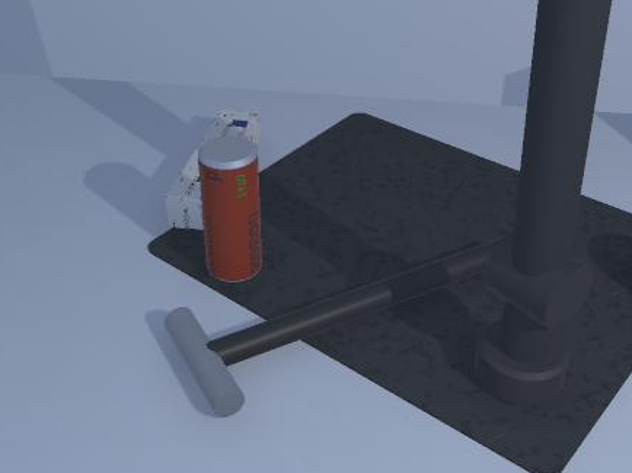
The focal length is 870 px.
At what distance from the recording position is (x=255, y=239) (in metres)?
0.801

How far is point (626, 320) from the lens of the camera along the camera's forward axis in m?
0.784

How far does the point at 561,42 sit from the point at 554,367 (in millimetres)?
279

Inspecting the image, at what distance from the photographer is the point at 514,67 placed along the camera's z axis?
4.146ft

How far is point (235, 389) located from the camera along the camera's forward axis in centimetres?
68.0

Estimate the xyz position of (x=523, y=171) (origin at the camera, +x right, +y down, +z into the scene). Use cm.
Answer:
(14.1, -4.5, 59.7)

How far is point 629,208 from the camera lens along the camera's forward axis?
3.037ft

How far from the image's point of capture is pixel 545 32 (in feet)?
1.720

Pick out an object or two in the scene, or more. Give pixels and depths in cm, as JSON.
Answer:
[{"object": "can", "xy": [230, 207], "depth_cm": 76.4}]

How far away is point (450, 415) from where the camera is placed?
0.695m

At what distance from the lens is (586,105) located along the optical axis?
1.799ft

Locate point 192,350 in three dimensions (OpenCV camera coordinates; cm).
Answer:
(-10.1, 9.3, 71.4)

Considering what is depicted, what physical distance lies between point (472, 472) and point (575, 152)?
25.0 cm
